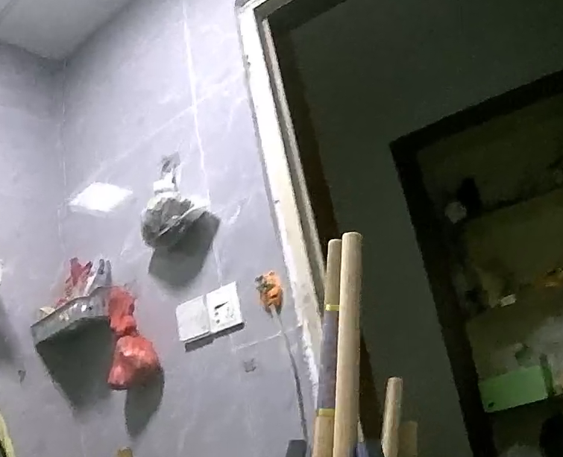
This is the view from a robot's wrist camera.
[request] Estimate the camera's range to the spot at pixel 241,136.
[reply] 1.21 metres
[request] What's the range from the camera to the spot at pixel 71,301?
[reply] 1.29 metres
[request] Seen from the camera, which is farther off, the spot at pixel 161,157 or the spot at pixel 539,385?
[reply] the spot at pixel 539,385
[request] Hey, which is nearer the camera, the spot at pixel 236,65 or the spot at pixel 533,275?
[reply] the spot at pixel 236,65
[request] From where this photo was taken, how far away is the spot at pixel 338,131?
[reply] 2.49 metres
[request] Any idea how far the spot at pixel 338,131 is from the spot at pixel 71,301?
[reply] 1.55 metres
